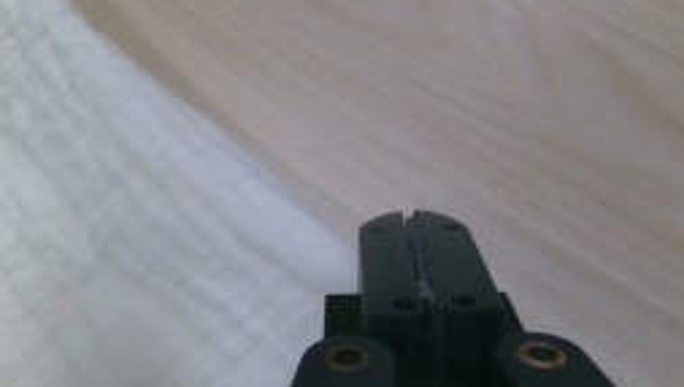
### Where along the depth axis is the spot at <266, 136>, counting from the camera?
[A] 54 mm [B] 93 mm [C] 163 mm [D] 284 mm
C

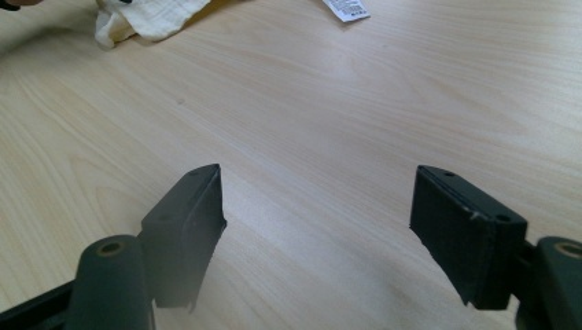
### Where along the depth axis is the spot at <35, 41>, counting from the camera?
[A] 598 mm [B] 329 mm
B

